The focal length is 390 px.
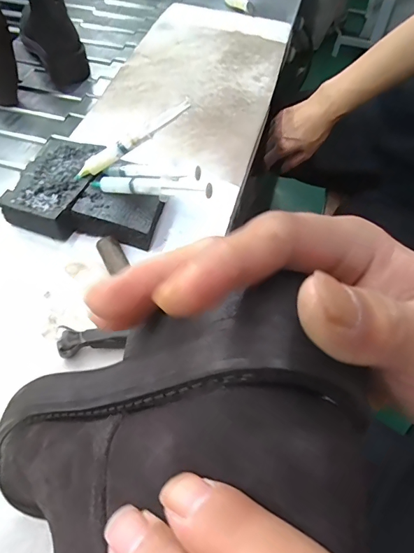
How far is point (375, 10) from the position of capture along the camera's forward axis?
212.8cm

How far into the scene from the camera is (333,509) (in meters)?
0.106

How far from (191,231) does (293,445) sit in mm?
359

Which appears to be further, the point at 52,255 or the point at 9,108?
the point at 9,108

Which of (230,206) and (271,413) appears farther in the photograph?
(230,206)

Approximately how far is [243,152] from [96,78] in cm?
38.3

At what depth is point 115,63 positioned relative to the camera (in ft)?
2.444

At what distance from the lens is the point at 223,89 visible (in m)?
0.623

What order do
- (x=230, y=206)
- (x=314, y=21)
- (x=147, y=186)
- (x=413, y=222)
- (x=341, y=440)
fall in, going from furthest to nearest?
(x=314, y=21), (x=413, y=222), (x=230, y=206), (x=147, y=186), (x=341, y=440)

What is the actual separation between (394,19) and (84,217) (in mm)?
2458

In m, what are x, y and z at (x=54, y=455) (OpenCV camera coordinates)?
(-0.068, 0.080, 0.175)

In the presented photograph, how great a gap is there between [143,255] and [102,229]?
5.2 centimetres

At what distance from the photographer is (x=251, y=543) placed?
0.303 feet

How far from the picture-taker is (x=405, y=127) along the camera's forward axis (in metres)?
0.671

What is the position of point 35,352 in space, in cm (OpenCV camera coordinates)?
(-15.8, 7.0, 36.1)

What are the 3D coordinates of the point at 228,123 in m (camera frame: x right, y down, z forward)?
(0.031, -0.225, 0.576)

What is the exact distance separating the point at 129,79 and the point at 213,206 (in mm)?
315

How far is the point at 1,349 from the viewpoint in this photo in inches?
14.36

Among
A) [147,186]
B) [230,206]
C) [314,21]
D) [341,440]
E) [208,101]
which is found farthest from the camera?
[314,21]

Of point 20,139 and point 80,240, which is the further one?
point 20,139

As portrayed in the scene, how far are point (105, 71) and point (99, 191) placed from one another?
1.399ft

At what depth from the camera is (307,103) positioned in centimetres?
63.3

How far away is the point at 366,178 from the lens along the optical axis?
744 mm
